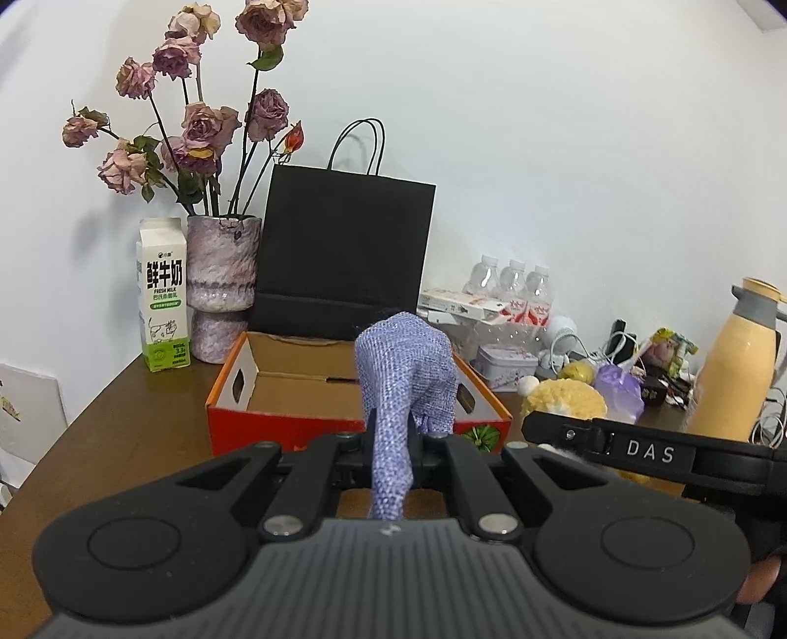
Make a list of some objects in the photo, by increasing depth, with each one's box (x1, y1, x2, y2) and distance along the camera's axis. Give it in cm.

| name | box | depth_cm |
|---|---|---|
| yellow plush toy | [518, 376, 651, 486] | 19.6 |
| dried pink rose | [152, 36, 201, 80] | 28.5 |
| dried pink rose | [116, 57, 156, 99] | 32.7 |
| dried pink rose | [97, 139, 148, 195] | 33.7 |
| dried pink rose | [182, 102, 241, 158] | 35.6 |
| dried pink rose | [248, 88, 289, 142] | 39.4 |
| dried pink rose | [161, 137, 218, 175] | 39.5 |
| milk carton | [136, 218, 190, 372] | 44.8 |
| marble flower vase | [186, 216, 262, 364] | 50.3 |
| orange cardboard box | [206, 332, 512, 456] | 52.1 |
| purple plastic bag | [592, 364, 644, 424] | 53.5 |
| black paper bag | [249, 165, 435, 340] | 54.4 |
| clear plastic bottle | [463, 255, 499, 298] | 68.5 |
| clear plastic bottle | [523, 265, 554, 327] | 70.5 |
| clear plastic bottle | [493, 260, 527, 322] | 70.5 |

